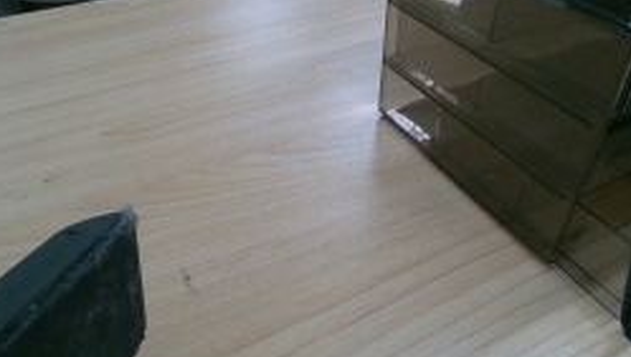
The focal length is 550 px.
From the viewpoint of this photo, pixel (414, 287) is 8.8 in away.
The range from the camera to pixel (285, 229) is 9.8 in.
Pixel (325, 294) lies at roughly 8.7 in from the camera.
The estimated depth of pixel (518, 105) from the camera is 8.7 in.
